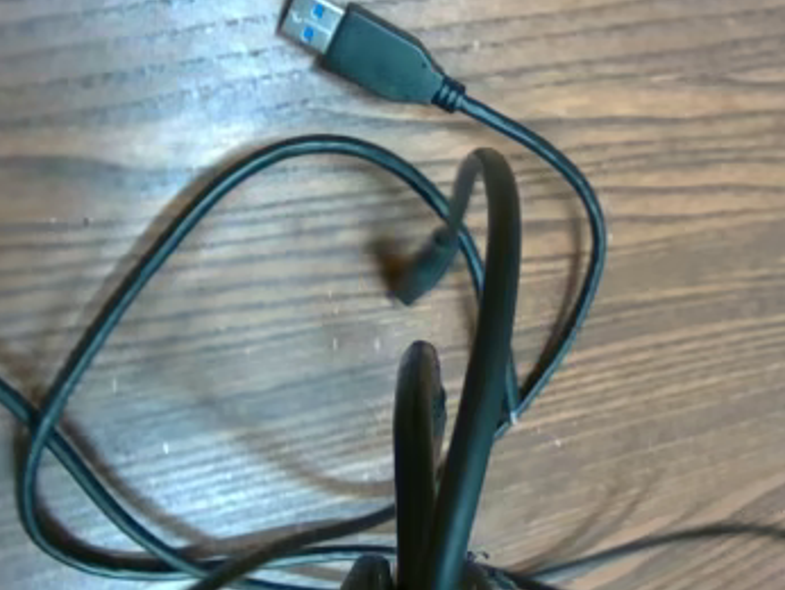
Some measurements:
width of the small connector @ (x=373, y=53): 1.6 centimeters.
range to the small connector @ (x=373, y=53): 18.4 centimeters.
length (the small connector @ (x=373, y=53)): 4.9 centimeters.
